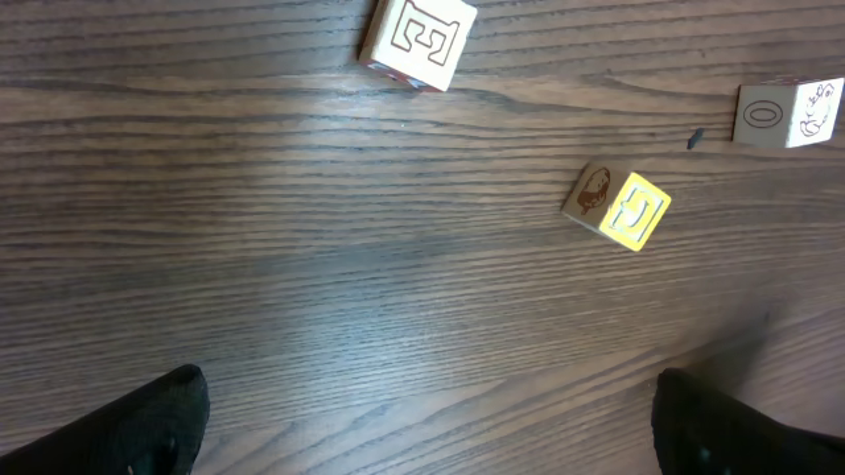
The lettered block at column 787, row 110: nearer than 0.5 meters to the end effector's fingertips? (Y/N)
Y
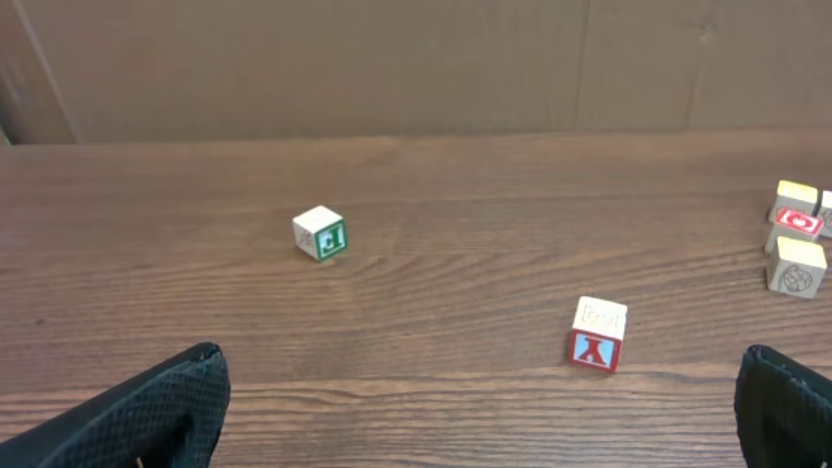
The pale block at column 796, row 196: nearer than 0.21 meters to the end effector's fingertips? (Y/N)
N
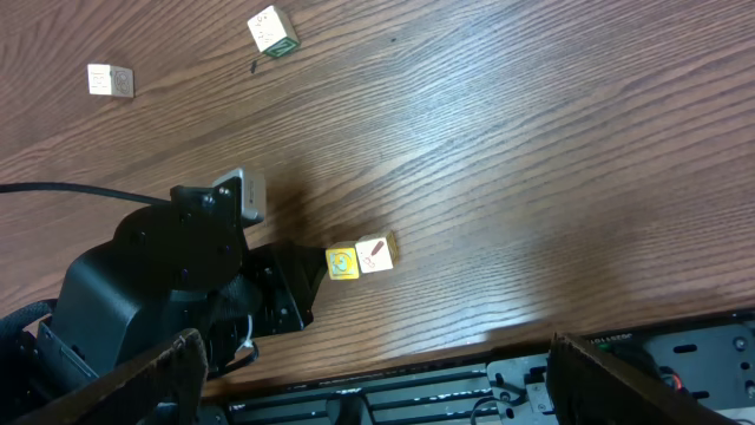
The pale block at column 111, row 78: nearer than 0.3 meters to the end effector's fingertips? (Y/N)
N
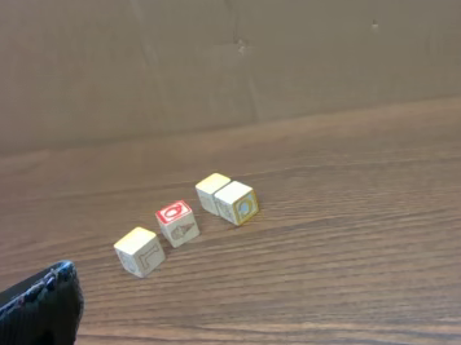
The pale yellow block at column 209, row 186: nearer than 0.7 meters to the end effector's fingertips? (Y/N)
Y
